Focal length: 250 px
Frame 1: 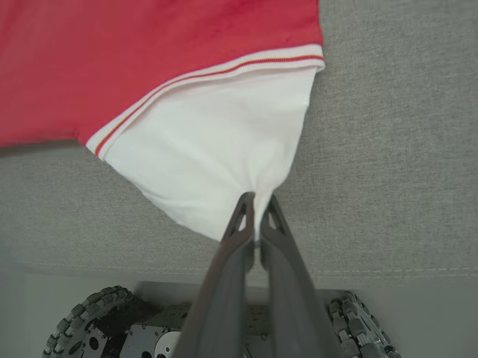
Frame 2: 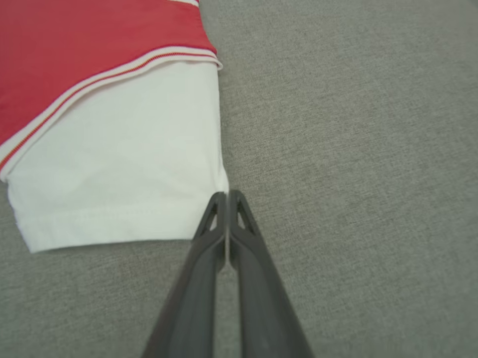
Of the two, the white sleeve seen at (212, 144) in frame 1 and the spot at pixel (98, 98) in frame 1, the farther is the spot at pixel (98, 98) in frame 1.
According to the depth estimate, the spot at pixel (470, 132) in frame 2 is 16 cm from the camera.
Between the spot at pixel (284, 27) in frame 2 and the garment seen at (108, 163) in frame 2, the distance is 17 cm.
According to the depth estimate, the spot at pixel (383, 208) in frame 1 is 14 cm from the camera.
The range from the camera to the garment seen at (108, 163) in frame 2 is 13 cm.
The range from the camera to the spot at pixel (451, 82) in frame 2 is 18 cm.
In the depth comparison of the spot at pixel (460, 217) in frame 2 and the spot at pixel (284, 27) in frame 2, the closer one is the spot at pixel (460, 217) in frame 2.
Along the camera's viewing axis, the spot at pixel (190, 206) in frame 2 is 13 cm out.
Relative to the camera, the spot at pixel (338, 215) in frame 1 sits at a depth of 15 cm.
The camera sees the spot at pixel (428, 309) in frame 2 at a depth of 13 cm.
